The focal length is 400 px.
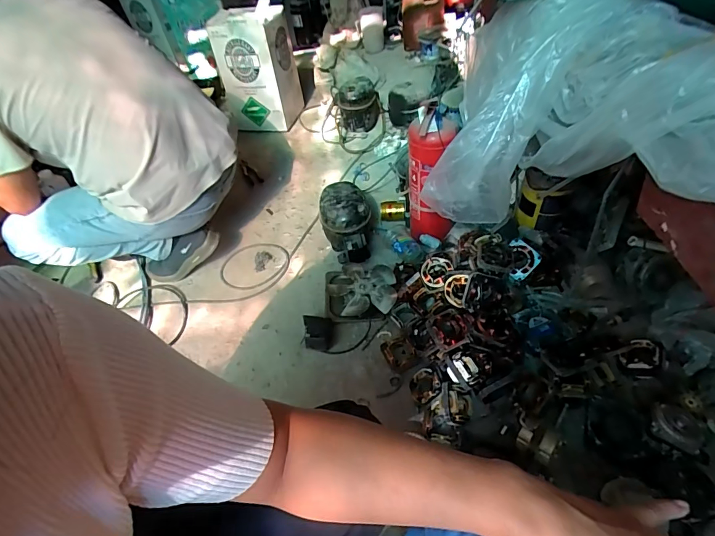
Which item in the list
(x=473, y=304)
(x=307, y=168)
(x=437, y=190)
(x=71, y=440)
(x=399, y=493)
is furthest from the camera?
(x=307, y=168)

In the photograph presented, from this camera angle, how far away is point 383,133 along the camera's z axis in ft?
5.339

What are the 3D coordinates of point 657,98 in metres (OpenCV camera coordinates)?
(0.272, -0.153, 0.362)

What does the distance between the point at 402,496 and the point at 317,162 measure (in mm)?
1366

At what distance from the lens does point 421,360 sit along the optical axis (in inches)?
37.07

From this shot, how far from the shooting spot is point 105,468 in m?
0.192

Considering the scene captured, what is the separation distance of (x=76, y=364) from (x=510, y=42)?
0.678 meters

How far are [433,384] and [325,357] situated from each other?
0.907ft

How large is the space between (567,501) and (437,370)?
612 millimetres

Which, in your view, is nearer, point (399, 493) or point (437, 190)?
point (399, 493)

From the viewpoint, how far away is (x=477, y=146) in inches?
23.76

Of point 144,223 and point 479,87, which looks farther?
point 144,223

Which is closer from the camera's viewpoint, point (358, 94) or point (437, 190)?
point (437, 190)

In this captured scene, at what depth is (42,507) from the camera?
0.174 metres

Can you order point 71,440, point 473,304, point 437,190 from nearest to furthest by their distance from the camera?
point 71,440
point 437,190
point 473,304

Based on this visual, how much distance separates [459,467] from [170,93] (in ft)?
3.296

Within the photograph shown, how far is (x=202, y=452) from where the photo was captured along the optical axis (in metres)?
0.251

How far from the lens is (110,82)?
0.868 metres

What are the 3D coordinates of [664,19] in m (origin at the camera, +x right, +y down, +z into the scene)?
(0.331, -0.268, 0.431)

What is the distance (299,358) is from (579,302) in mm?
732

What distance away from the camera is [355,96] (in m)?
1.529

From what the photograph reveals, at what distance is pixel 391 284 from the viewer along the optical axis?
3.420 ft

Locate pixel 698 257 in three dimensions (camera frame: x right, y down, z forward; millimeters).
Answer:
(339, -11, 398)
